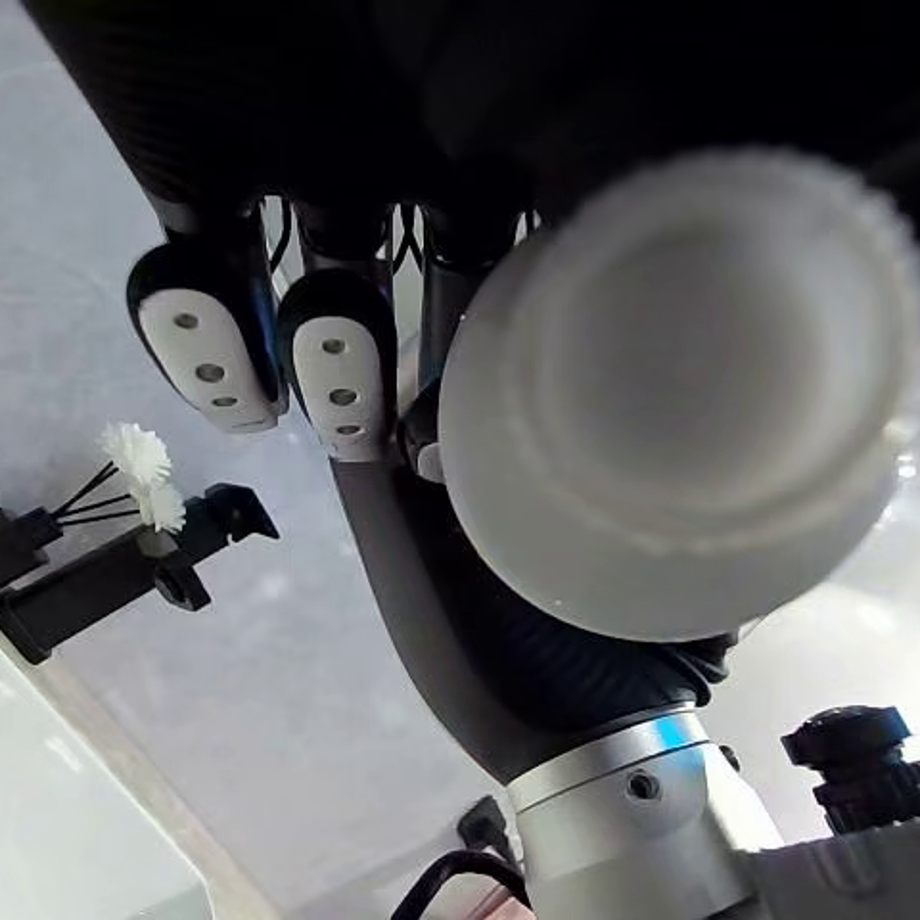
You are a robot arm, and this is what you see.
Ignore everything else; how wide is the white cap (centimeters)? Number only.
6.3
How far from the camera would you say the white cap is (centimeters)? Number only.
7.9
